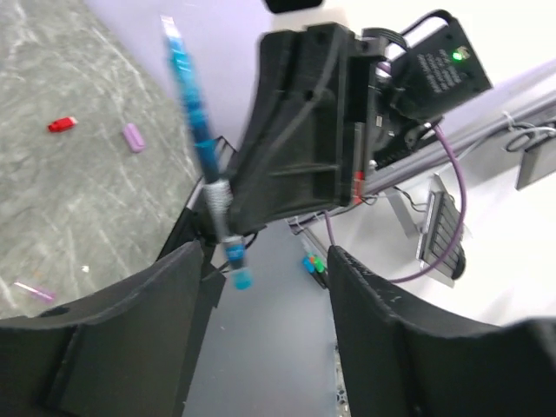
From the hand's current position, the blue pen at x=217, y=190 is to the left.
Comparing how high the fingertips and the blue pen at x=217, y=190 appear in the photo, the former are lower.
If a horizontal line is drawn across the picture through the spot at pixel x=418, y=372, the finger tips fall above it.
